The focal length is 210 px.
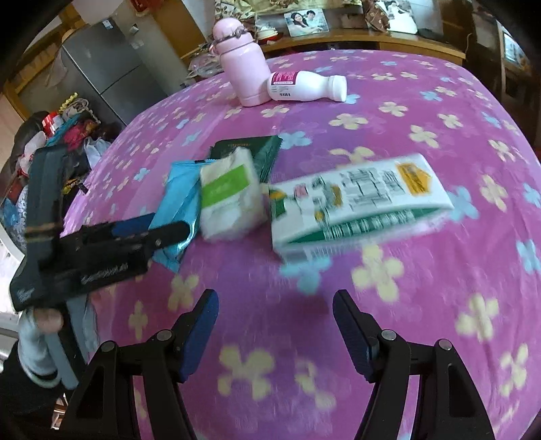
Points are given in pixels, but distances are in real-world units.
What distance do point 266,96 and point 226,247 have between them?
257 mm

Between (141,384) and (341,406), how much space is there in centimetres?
18.2

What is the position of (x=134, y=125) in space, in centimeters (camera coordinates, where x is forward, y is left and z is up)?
(67.7, 61.6, 51.5)

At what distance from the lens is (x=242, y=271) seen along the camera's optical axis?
0.524 ft

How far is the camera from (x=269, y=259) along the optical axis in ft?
0.515

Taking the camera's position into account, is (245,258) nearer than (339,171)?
No

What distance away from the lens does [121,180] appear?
37.1cm

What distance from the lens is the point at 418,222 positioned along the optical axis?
0.333ft

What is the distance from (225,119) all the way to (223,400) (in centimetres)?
37.4

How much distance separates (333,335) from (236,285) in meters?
0.080

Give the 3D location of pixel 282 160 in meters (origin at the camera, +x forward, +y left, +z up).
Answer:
(0.203, -0.011, 0.081)

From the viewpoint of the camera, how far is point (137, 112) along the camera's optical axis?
1.179m

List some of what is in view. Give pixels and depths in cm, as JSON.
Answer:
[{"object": "carton", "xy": [358, 206], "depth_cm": 10.9}]

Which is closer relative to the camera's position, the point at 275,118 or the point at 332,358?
the point at 332,358

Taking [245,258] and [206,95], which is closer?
[245,258]

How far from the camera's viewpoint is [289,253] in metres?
0.122

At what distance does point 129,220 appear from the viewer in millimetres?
186

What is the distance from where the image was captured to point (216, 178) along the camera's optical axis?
0.173 meters
